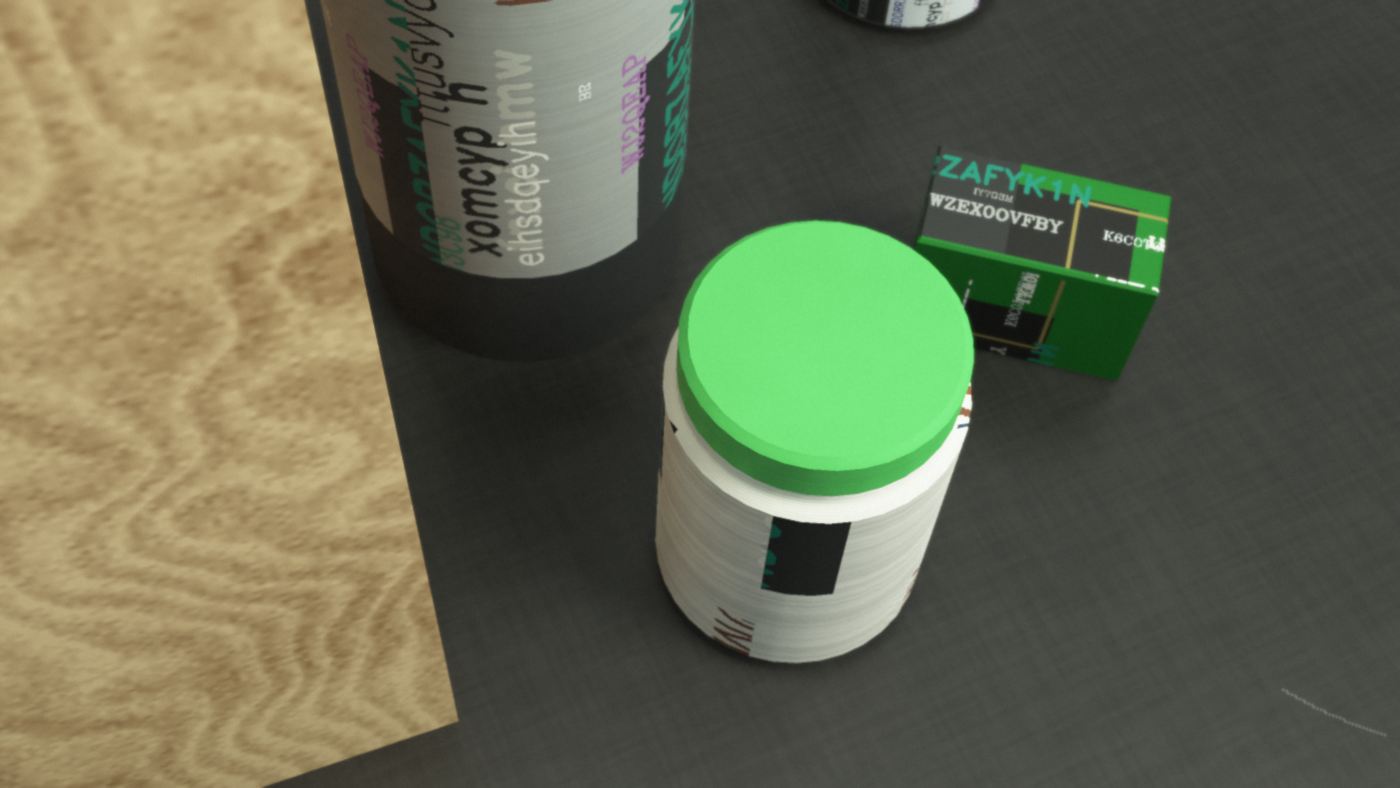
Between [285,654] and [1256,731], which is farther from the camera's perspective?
[1256,731]

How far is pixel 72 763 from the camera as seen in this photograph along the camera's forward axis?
365mm

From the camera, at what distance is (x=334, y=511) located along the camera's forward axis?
31.8 cm

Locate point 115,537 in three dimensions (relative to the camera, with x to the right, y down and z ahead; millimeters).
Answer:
(-100, 24, 298)

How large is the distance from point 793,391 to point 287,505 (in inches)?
4.15

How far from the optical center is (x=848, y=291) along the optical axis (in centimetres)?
37.0

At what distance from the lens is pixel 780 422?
353 mm

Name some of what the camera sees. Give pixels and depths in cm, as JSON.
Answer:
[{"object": "jar", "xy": [808, 437], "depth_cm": 35.1}]

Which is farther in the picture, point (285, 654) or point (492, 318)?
point (492, 318)

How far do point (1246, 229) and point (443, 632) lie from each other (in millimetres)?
259

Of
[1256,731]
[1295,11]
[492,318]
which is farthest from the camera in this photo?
[1295,11]

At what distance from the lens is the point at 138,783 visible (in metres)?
0.386

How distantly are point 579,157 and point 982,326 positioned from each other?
0.130 metres

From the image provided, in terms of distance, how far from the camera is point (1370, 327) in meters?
0.495

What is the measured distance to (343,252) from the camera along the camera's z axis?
0.256 metres

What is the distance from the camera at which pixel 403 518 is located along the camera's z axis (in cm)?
33.0

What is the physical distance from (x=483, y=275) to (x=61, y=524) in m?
0.170

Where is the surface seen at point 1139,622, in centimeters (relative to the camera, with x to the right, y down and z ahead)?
(11.2, 5.8, 44.5)
